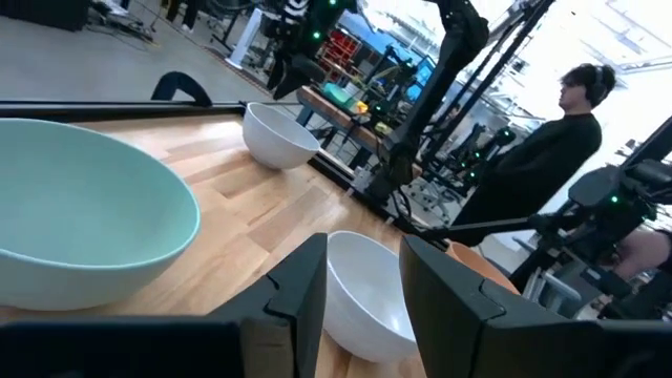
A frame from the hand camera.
From the tips of the fingers, how far is it to the green bowl @ x=85, y=222?
Answer:
It's 11.0 in.
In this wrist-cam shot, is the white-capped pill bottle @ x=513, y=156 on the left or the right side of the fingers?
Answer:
I can't tell, because I don't see any white-capped pill bottle.
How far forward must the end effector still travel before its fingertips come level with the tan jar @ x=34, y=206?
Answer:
I don't see any tan jar in this image.
